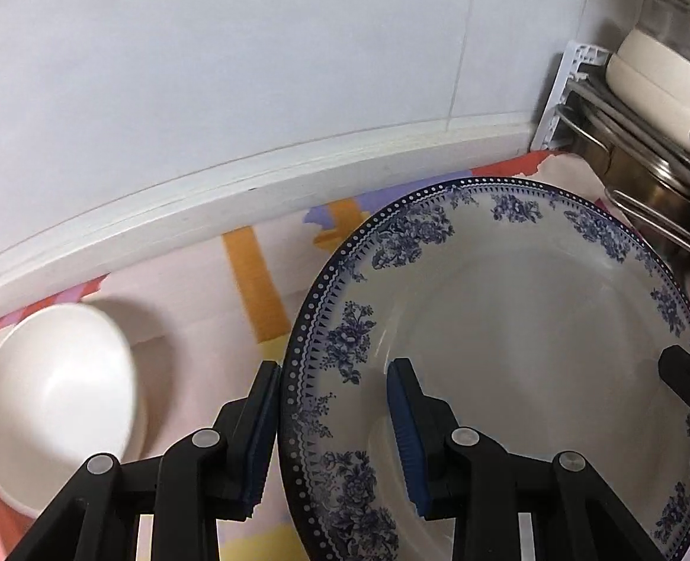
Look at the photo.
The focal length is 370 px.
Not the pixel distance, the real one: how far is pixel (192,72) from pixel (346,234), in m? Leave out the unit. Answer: 0.166
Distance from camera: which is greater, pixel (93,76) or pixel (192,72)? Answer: pixel (192,72)
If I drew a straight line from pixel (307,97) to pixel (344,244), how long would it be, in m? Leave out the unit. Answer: 0.158
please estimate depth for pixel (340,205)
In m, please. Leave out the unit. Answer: 0.296
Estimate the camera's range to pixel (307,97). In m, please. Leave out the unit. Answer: 0.240
